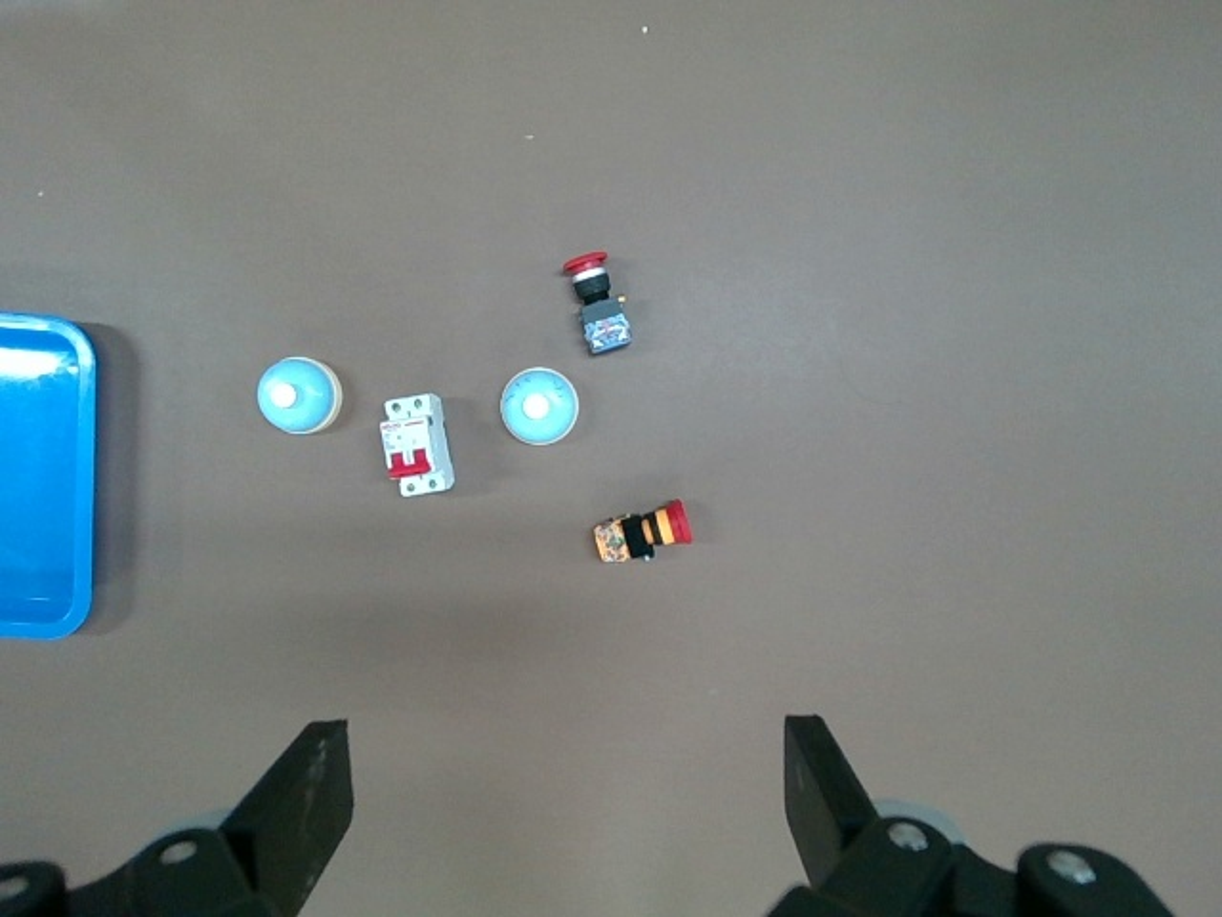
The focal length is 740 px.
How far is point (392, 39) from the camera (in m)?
0.599
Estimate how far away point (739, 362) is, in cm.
62.3
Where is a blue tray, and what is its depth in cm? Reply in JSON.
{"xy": [48, 373], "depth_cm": 61.1}
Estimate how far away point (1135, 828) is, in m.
0.658
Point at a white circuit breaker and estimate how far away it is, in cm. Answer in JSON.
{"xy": [413, 440], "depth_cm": 56.0}
